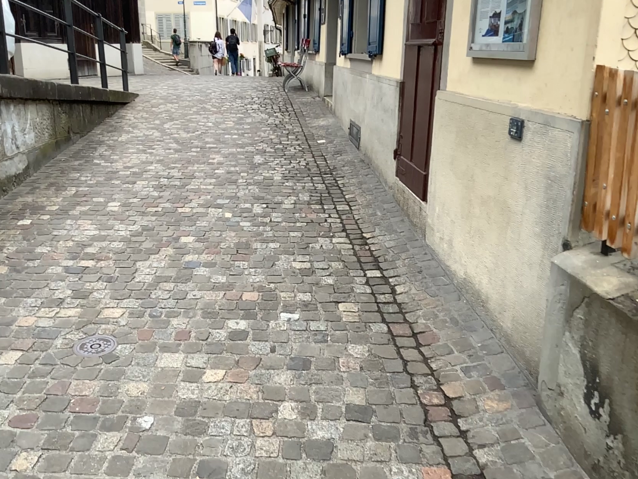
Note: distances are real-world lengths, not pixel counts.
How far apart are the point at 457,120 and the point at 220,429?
2063 millimetres

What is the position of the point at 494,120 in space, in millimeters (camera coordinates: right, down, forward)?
(795, -541, 2811)

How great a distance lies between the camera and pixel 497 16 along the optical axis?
9.14 feet

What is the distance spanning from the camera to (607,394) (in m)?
1.89

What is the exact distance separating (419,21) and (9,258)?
295cm

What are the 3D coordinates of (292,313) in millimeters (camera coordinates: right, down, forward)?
(-131, 366, 3032)

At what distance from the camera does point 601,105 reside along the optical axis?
199 cm

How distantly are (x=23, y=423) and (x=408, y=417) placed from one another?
4.58 feet

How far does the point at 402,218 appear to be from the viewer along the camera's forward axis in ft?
14.3

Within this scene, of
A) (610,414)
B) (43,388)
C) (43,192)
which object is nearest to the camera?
(610,414)

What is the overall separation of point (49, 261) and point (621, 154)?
299cm

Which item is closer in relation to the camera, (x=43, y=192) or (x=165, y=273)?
(x=165, y=273)

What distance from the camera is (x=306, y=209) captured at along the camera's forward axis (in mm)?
4572

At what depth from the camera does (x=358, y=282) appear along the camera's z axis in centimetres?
341

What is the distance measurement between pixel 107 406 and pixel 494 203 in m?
1.85

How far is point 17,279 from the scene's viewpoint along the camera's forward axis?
328cm

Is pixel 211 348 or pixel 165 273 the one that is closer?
pixel 211 348

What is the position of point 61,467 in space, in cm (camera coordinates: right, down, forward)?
(-84, 74, 197)

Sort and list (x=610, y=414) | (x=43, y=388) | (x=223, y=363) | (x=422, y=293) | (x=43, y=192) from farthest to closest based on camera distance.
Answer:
(x=43, y=192) → (x=422, y=293) → (x=223, y=363) → (x=43, y=388) → (x=610, y=414)

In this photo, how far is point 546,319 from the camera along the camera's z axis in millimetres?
2278

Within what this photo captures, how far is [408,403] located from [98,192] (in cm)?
342

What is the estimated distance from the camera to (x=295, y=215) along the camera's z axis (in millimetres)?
4444

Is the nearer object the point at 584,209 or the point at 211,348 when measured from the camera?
the point at 584,209
